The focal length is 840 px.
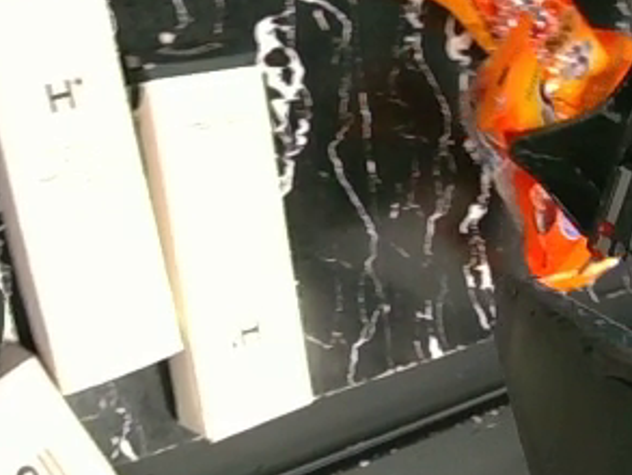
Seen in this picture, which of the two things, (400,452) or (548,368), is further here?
(400,452)

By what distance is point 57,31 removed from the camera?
1.085ft

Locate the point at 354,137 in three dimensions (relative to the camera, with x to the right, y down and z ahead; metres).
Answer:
(0.021, -0.055, 0.462)

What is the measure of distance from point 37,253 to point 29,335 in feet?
0.176

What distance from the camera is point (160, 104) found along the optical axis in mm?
359

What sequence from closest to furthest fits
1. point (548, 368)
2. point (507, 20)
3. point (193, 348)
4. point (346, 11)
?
point (548, 368), point (193, 348), point (346, 11), point (507, 20)

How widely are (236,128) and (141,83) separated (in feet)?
0.156

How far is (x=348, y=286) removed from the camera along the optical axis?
466mm

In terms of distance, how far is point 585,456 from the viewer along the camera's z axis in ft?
0.373

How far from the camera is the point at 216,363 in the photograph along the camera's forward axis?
0.383 m

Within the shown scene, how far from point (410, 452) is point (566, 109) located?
0.752 feet

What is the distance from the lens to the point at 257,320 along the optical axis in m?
0.394

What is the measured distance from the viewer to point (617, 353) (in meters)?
0.107

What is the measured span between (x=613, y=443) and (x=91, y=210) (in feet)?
0.898

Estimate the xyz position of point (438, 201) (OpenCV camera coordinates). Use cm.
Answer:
(7.1, -2.1, 49.9)

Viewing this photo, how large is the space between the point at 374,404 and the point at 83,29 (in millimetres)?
268

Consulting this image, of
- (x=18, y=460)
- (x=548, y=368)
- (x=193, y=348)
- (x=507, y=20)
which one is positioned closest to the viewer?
(x=548, y=368)

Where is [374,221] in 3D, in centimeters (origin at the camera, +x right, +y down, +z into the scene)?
(3.2, -1.0, 47.3)

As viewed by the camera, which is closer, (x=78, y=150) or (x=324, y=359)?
(x=78, y=150)

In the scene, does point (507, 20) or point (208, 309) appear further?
point (507, 20)

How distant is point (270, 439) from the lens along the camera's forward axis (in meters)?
0.451

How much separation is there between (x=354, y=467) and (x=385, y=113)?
0.645 ft

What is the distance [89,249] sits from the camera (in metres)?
0.345
